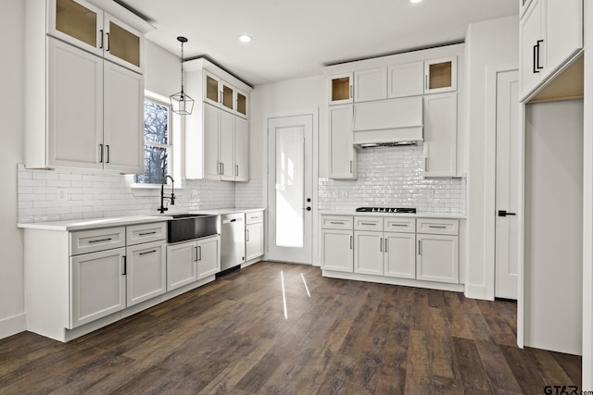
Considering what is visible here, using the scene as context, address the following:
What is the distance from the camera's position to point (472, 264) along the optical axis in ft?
12.2

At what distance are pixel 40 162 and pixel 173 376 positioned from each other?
79.4 inches

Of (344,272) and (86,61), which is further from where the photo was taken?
(344,272)

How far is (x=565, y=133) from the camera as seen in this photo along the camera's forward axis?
92.9 inches

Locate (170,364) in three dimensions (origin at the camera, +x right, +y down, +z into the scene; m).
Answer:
(-0.86, 1.14, 2.26)

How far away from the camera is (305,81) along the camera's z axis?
5355mm

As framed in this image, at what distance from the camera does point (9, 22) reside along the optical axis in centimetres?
272

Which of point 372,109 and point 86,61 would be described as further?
point 372,109

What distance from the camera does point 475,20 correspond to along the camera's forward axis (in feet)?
11.9

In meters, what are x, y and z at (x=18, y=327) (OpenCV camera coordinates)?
(-2.32, 1.09, 2.76)

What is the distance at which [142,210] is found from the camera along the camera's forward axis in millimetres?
3951

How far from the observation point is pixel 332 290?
400cm

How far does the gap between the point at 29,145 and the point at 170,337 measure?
6.52 ft

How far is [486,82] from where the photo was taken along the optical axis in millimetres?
3641

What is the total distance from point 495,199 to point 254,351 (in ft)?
9.74

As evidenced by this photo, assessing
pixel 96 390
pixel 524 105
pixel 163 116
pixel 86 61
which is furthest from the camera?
pixel 163 116

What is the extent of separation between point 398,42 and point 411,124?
40.6 inches

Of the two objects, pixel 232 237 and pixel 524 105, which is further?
pixel 232 237

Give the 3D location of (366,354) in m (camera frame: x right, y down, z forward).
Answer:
(0.51, 1.14, 2.40)

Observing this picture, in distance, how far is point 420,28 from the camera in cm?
378

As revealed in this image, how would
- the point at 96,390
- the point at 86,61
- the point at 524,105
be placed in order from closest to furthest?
1. the point at 96,390
2. the point at 524,105
3. the point at 86,61

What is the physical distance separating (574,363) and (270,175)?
4361 millimetres

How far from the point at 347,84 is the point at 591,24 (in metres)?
3.41
